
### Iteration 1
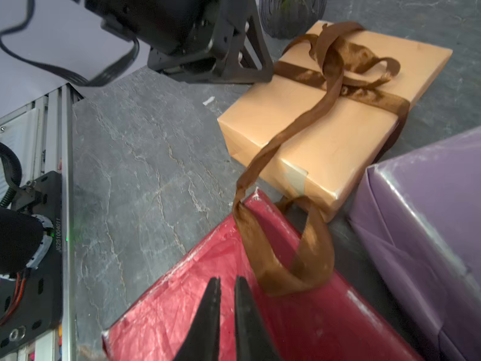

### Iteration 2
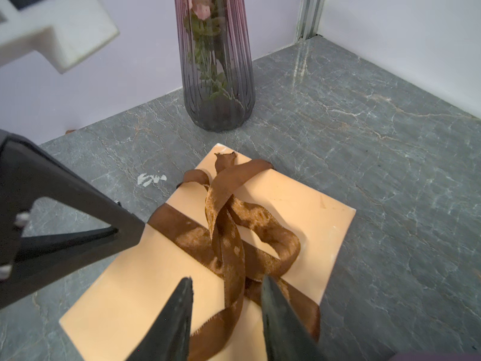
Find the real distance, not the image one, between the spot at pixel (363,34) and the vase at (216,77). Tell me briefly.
I get 335 millimeters.

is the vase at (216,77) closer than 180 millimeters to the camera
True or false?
false

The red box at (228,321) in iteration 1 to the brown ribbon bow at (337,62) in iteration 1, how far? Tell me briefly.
Around 209 millimeters, point to point.

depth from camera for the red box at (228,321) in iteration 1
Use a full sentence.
The camera is 114 millimeters from the red box at (228,321) in iteration 1.

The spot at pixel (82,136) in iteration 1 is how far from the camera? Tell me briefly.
Somewhere near 317 millimeters.

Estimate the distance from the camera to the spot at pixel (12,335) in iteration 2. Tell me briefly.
Close to 167 millimeters.

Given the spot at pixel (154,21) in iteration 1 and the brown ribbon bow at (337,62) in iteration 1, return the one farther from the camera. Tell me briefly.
Looks like the brown ribbon bow at (337,62) in iteration 1.

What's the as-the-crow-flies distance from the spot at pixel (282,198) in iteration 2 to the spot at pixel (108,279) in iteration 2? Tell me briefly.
Just about 134 millimeters.

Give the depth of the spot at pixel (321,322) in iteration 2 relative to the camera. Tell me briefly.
Its depth is about 173 millimeters.

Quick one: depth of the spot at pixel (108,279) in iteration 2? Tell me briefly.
I'd estimate 129 millimeters.

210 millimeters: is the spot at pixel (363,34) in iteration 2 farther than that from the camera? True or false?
true

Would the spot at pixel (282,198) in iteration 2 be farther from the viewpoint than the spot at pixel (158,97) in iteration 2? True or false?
false

